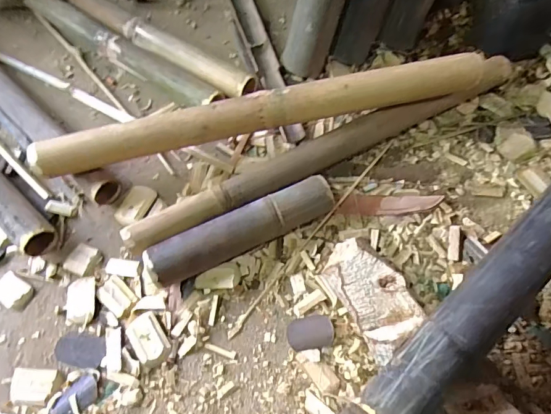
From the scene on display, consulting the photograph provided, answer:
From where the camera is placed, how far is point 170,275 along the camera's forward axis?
51.2 cm

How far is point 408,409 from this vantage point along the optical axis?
0.383 meters

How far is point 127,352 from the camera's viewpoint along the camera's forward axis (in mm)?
507

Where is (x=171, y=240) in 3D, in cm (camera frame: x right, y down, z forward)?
(-13.5, 4.3, 52.5)

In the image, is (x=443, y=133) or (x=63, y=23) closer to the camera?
(x=443, y=133)

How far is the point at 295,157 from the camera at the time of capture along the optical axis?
590 millimetres

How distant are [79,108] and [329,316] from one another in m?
0.567

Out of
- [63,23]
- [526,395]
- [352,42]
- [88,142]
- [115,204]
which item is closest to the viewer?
[526,395]

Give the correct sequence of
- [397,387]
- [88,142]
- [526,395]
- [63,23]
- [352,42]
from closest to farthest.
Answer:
[397,387] < [526,395] < [88,142] < [352,42] < [63,23]

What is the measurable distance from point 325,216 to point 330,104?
0.161 metres

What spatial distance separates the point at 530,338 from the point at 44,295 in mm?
637

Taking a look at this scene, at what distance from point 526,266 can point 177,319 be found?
41.4 cm

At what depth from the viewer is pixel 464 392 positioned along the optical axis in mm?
416

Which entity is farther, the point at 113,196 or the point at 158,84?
the point at 158,84

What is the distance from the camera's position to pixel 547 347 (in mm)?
498

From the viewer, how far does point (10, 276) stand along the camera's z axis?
0.577 m

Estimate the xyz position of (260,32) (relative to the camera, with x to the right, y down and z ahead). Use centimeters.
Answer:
(-2.8, -32.6, 75.7)

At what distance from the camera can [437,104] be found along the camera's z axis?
25.54 inches

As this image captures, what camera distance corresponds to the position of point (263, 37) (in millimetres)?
748

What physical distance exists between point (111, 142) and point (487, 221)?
54.1 cm

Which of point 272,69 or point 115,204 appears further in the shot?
point 272,69

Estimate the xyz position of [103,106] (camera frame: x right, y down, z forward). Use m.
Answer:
(-0.304, -0.177, 0.715)

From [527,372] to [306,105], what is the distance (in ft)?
1.437
